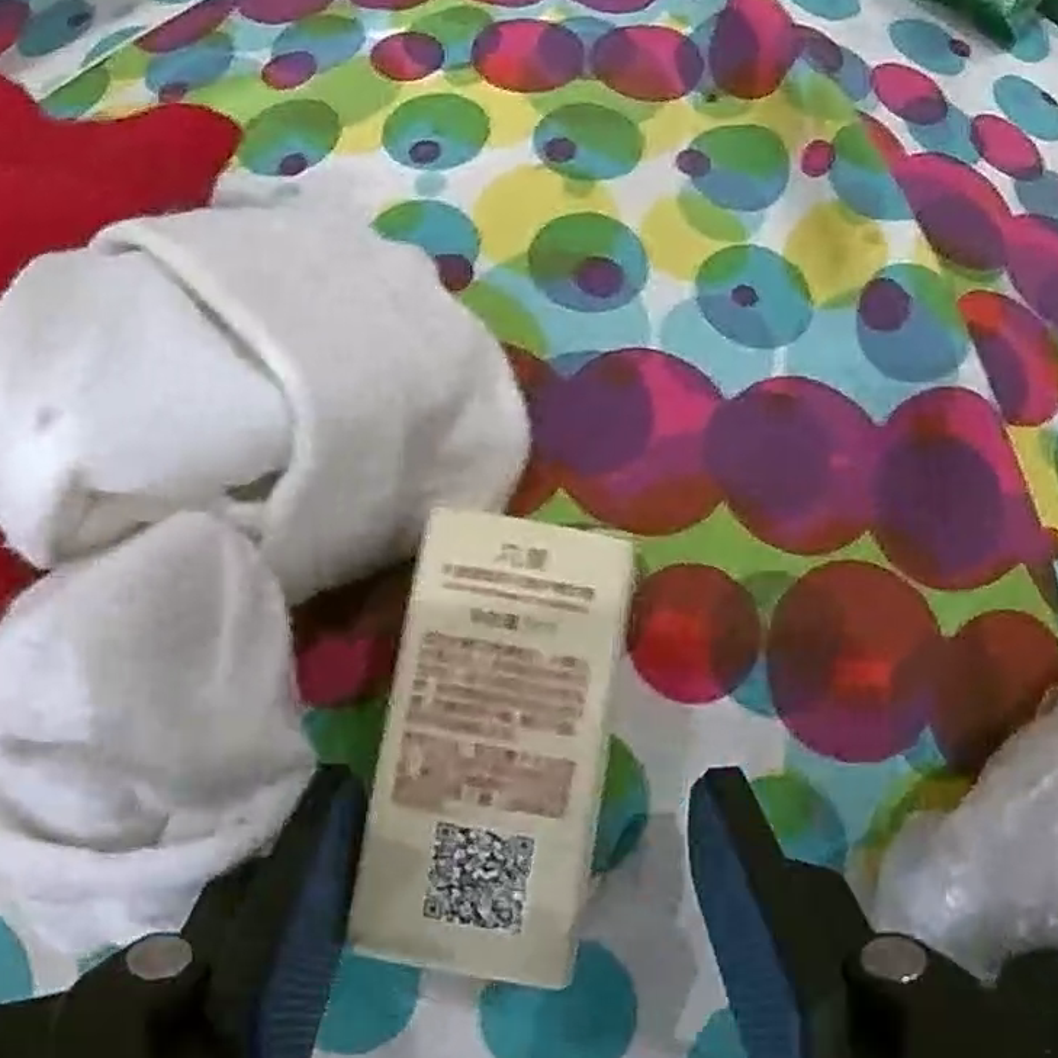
Query: Someone wants to drag the flat box seen at (497, 736) to the rolled towels seen at (190, 488). Do they drag it right or left in the picture?
A. left
B. right
Result: A
Query: For reaching the rolled towels seen at (190, 488), does the flat box seen at (497, 736) go up or down in the picture?
A. down
B. up
Result: B
Query: Based on the photo, is the flat box seen at (497, 736) narrow enough to grip with fingers that open to 0.6 inches?
A. Yes
B. No
Result: B
